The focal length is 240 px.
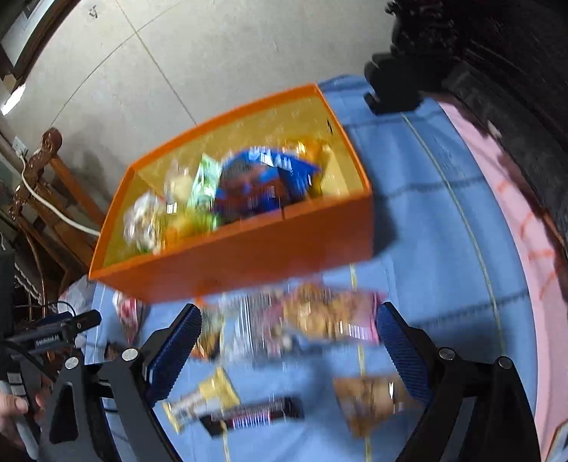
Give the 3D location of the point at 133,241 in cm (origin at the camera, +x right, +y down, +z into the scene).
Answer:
(-19.4, 1.1, 26.0)

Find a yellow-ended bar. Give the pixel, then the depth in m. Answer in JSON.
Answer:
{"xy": [205, 399], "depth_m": 0.203}

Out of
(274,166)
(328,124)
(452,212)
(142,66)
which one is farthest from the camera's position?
(142,66)

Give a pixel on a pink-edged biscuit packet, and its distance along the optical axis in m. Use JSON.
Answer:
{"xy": [327, 317], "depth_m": 0.180}

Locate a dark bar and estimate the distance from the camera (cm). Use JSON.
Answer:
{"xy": [258, 416], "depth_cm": 17.4}

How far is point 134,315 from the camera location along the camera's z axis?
279mm

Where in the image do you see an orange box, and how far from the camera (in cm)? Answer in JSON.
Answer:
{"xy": [251, 256], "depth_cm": 20.1}

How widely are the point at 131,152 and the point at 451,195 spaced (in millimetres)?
710

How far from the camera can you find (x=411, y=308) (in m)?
0.199

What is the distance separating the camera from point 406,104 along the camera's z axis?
0.343 m

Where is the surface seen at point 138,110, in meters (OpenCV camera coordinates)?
(-0.341, -0.286, 0.422)

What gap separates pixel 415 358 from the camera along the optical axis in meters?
0.064

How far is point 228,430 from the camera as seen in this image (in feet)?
0.603

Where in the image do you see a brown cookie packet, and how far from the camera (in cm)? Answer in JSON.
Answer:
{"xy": [369, 401], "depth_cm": 14.7}

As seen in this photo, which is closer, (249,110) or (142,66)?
(249,110)

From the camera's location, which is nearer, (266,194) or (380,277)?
(266,194)

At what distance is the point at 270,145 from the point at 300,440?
0.385 metres

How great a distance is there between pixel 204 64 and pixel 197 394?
21.29 inches

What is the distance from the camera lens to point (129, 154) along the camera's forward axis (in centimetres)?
52.5

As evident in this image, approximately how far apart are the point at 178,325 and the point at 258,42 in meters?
0.462

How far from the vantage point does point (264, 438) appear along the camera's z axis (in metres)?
0.170

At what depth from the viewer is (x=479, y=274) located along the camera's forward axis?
0.187m
